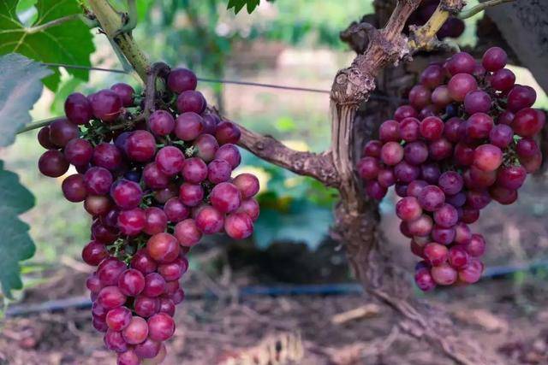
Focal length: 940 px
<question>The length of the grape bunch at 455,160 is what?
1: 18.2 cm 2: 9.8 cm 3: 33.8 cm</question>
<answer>1</answer>
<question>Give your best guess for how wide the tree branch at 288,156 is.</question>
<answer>1.6 cm</answer>
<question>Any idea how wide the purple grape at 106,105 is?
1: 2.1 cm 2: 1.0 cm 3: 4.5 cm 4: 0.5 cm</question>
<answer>1</answer>
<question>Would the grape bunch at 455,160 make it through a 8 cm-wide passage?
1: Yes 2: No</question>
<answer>2</answer>
